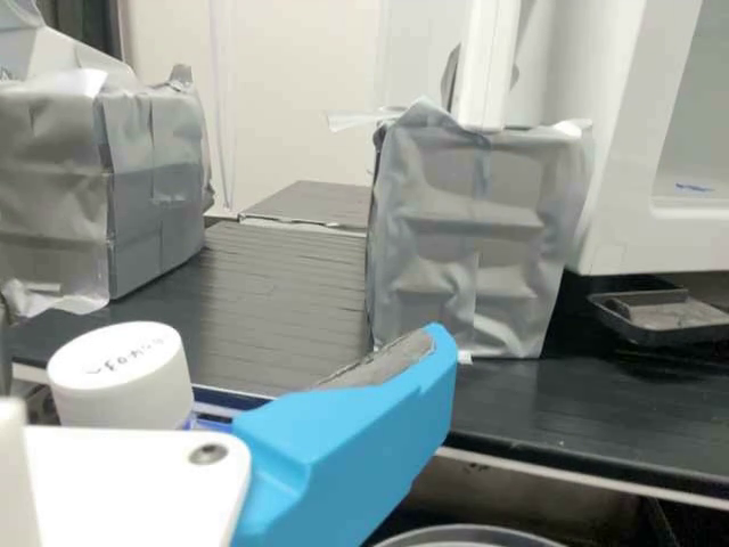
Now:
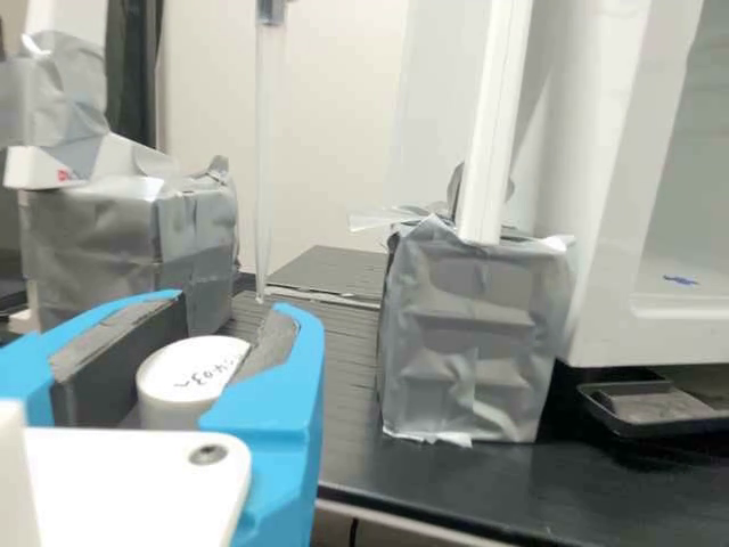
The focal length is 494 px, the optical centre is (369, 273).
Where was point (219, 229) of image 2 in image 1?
[182, 142]
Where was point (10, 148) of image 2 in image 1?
out of view
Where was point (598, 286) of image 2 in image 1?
[614, 182]
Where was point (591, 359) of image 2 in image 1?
[604, 265]
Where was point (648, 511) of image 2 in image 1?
[670, 422]
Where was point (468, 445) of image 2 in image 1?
[468, 362]
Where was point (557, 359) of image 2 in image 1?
[566, 268]
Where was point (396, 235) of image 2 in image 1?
[383, 128]
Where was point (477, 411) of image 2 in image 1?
[478, 326]
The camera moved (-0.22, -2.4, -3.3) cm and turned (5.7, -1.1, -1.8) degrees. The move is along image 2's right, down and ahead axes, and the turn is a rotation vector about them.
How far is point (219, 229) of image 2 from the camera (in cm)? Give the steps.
Match in image 1: (182, 142)
Lens distortion: small
Corrected for the turn = (182, 142) rotated by (-5.7, 1.1, 1.8) degrees = (200, 189)
Parallax in y = 189 − 229 = -40 px
Pixels from centre = 189 − 273 = -84 px
Depth = (focal length × move down − pixels from centre × move ahead) ÷ parallax = (494 × (-2.4) − (-84) × (-3.3)) ÷ (-40) = (-1185.6 − 277.2) ÷ (-40) = -1462.8 ÷ (-40) = 36.6 cm
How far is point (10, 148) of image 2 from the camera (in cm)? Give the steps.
Match in image 1: out of view, so can't triangulate
Depth by eye ≈ 28.7 cm
